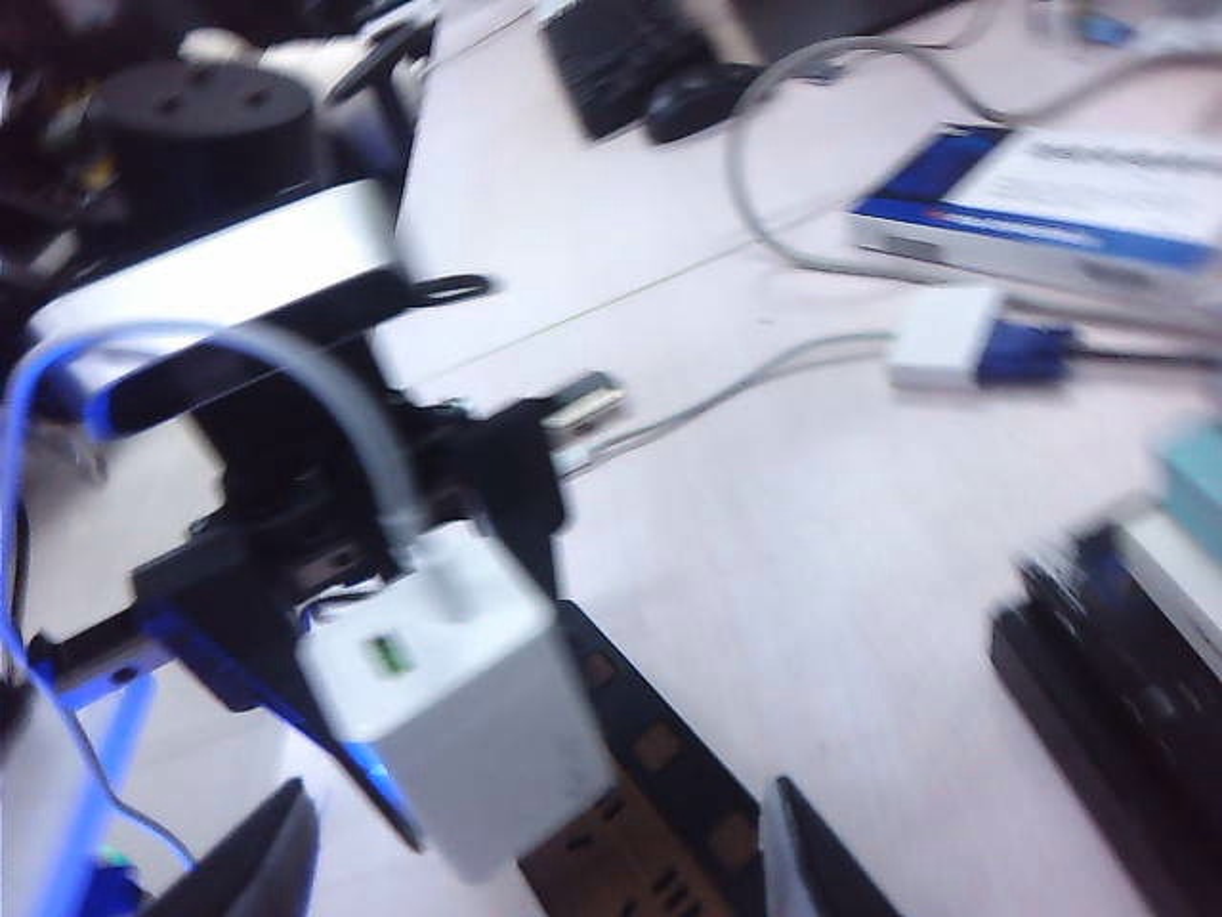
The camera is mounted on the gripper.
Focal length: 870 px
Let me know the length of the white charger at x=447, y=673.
6.8 cm
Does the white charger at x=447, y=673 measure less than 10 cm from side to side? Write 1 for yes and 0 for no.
1
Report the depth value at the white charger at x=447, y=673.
16.7 cm
